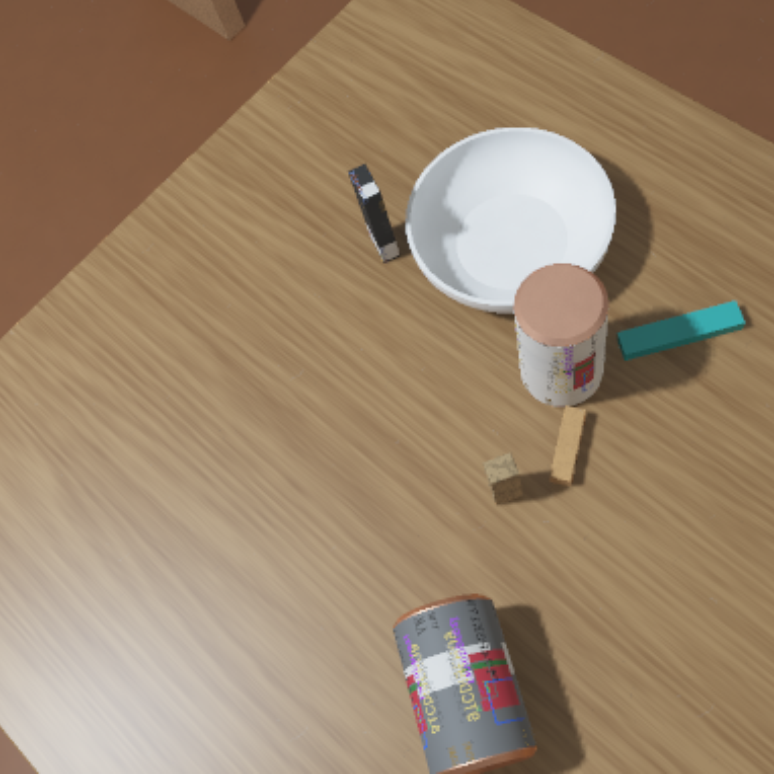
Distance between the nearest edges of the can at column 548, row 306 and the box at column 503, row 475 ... 6 cm
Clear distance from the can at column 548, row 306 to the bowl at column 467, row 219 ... 1 cm
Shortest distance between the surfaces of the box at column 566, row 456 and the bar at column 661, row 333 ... 6 cm
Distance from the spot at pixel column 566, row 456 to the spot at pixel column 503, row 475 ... 7 cm
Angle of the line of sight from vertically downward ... 25 deg
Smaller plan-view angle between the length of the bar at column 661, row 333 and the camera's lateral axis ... 12 deg
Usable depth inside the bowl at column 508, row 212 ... 4 cm
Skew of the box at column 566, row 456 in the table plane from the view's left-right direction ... 75 deg
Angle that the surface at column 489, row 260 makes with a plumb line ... 90 deg
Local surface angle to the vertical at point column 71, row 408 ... 90 deg
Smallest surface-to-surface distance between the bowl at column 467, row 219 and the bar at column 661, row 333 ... 5 cm
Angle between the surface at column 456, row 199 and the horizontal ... 33 deg
